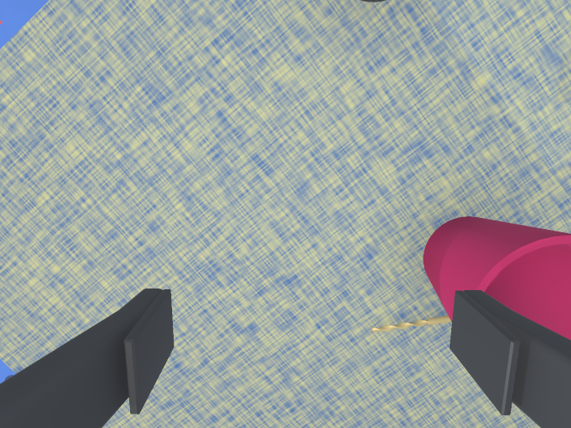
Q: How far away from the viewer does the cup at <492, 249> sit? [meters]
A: approx. 0.146 m
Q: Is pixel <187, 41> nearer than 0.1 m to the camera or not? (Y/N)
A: N
